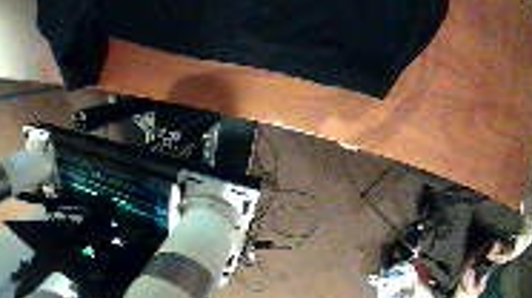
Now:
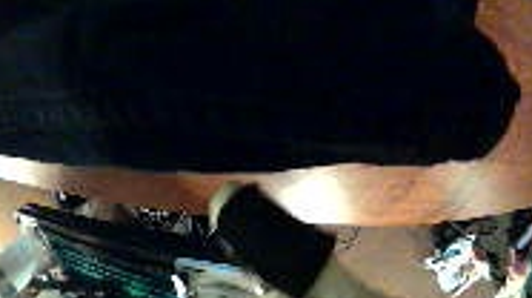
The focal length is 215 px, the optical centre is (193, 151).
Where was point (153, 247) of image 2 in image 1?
[157, 161]
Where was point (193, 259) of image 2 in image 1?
[196, 172]
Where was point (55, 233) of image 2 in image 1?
[60, 145]
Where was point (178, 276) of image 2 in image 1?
[177, 186]
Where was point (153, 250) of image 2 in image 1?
[157, 163]
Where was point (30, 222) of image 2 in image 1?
[38, 133]
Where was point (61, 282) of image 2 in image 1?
[51, 199]
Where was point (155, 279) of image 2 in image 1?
[151, 193]
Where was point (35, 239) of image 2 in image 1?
[39, 151]
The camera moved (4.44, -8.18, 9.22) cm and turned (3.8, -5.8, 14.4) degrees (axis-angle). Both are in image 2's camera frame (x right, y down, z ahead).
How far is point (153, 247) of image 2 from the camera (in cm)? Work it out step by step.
Same point in image 1: (157, 161)
Lens distortion: too large to triangulate
Depth by eye ≈ 27.8 cm
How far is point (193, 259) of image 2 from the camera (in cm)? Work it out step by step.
Same point in image 1: (196, 172)
Lens distortion: too large to triangulate
Depth by eye ≈ 24.5 cm
